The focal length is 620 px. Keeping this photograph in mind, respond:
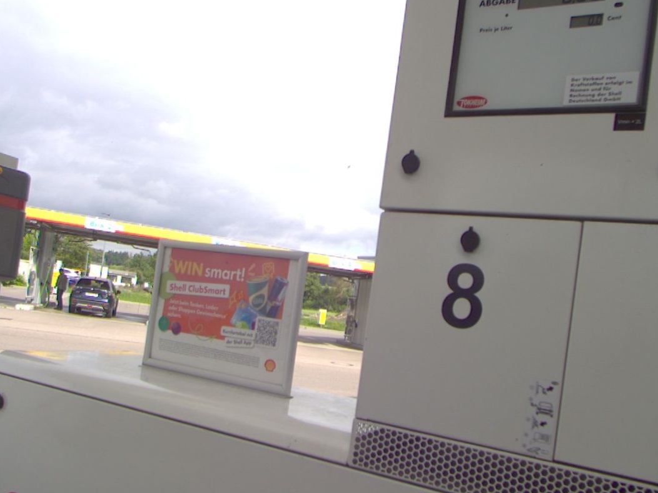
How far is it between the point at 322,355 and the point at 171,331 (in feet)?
18.7

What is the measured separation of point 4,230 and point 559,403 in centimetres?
1800

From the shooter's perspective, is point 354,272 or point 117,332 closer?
point 117,332

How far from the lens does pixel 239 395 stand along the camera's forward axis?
9717mm

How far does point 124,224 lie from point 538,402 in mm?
17646

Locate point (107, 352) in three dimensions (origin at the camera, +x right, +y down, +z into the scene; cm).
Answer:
(-530, 245, 1438)

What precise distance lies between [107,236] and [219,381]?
15.8 m

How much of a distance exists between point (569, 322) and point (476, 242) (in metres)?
6.78

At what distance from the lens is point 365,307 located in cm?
2892

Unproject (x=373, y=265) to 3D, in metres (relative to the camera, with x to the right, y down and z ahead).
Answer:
(1.86, 0.83, 26.24)

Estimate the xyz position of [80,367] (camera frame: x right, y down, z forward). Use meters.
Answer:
(-4.74, 2.24, 11.47)

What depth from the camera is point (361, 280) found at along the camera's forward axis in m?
30.1

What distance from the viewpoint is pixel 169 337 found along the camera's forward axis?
2073 cm

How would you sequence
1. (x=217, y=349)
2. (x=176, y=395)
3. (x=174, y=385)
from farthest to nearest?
(x=217, y=349), (x=174, y=385), (x=176, y=395)

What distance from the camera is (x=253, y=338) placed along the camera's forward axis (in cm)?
2474

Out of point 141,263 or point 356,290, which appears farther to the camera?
point 356,290

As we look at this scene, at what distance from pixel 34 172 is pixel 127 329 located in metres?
20.1

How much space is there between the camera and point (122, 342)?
55.3 ft

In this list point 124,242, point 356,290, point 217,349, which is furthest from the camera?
point 356,290

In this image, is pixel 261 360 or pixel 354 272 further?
pixel 354 272

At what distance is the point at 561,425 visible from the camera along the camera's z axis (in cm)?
1353

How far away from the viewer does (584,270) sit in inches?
990

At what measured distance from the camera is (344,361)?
21.1 meters
